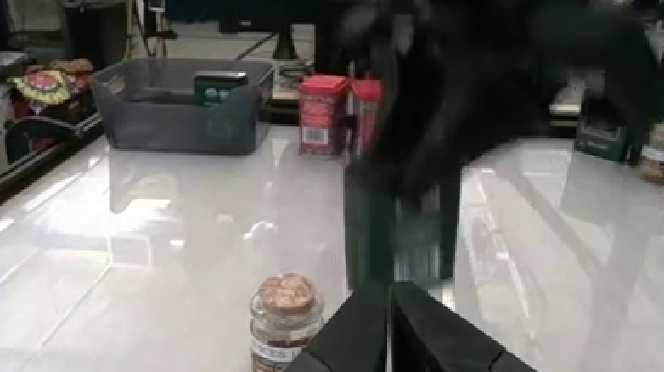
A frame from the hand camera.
In the end effector frame, what up/down move lines me up with the cork-topped jar at (286, 304), in mm? Digits only. Count up as positive. -86
What lateral offset do the fingertips have to make up to be aligned with the cork-topped jar at (286, 304), in mm? Digits only. Count left as positive. +37
What's the forward offset of the cork-topped jar at (286, 304) from the fingertips along the tool axis, in mm? Digits only. 149
